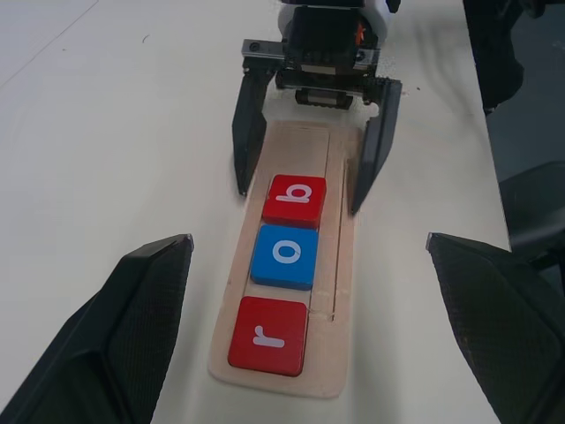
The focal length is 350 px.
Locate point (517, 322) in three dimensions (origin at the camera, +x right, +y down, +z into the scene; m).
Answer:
(0.045, 0.021, 0.066)

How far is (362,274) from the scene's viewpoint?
0.173m

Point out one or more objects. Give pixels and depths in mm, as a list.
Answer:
- wooden tray (342, 266): 173 mm

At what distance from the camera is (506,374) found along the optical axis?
0.069 meters

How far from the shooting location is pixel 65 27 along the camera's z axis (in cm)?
33.3

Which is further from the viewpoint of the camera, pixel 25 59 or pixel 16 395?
pixel 25 59

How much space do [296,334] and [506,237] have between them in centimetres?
12.7

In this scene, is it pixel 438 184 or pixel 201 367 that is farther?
pixel 438 184

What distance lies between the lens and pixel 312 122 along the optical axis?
0.233m

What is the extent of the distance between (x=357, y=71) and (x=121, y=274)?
160mm

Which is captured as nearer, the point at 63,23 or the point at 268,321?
the point at 268,321

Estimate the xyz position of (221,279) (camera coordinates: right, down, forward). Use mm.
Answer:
(-31, 32, 173)

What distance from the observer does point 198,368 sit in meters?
0.150

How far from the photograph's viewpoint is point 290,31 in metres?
0.180

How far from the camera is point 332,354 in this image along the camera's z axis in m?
0.151

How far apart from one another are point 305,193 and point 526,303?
0.133 meters

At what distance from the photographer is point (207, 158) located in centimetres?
22.1

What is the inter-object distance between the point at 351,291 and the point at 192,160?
0.127 m
